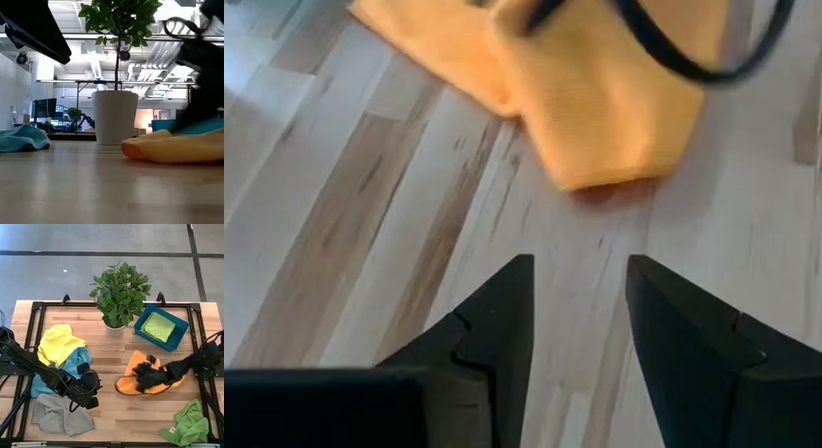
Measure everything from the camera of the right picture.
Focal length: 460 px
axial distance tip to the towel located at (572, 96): 0.15 m.
